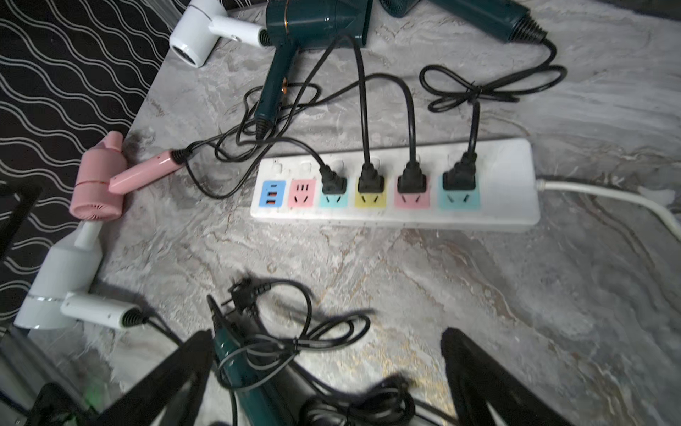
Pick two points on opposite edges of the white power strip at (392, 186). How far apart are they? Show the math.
Actual size ≈ 8.2 cm
Edges: (390, 148), (396, 226)
Size in pixels = √((396 - 390)² + (226 - 148)²) = 78 px
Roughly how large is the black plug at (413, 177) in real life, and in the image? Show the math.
Actual size ≈ 2.8 cm
Edges: (398, 177), (426, 177)
Size in pixels = 426 - 398 = 28 px
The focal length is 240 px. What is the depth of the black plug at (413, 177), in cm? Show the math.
Depth = focal length · actual size / size in pixels = 240 · 2.8 / 28 = 24.0 cm
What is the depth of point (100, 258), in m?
0.410
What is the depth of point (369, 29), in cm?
37.3
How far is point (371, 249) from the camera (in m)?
0.270
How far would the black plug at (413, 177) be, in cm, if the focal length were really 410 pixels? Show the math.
Depth = focal length · actual size / size in pixels = 410 · 2.8 / 28 = 41.0 cm
